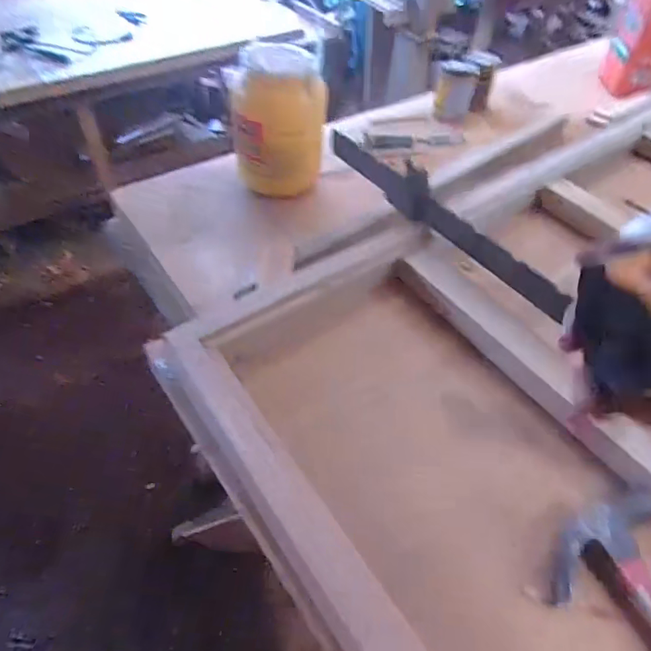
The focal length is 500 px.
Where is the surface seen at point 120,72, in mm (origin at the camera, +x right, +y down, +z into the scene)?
(-854, -1056, 2074)

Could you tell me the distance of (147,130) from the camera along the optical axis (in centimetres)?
234.0

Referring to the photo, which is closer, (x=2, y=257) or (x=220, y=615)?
(x=220, y=615)

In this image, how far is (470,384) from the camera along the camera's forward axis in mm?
529

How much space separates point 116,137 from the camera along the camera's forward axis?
221.0cm

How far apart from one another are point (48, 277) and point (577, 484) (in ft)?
8.573

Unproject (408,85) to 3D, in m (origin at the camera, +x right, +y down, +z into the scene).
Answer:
(0.431, -1.245, 2.580)

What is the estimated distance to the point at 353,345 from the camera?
21.67 inches

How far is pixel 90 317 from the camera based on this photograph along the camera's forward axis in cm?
222.2

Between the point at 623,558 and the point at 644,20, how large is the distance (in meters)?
1.446

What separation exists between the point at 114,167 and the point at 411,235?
2072 millimetres

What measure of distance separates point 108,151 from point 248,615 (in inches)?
77.09

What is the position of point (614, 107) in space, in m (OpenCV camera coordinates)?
(0.748, -0.564, 1.285)

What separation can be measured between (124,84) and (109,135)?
22.5 centimetres

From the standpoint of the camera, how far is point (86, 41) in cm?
198.6

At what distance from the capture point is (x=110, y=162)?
226.2cm

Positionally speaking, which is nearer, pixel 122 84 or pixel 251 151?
pixel 251 151

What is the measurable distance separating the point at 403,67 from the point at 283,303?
7.848ft

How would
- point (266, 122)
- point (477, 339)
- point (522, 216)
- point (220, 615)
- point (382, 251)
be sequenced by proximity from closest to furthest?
point (477, 339), point (382, 251), point (522, 216), point (266, 122), point (220, 615)

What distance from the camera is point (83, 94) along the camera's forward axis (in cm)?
198.7

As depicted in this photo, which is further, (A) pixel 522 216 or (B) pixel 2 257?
(B) pixel 2 257

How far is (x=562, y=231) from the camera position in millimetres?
715

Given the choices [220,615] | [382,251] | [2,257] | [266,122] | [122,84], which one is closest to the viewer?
[382,251]
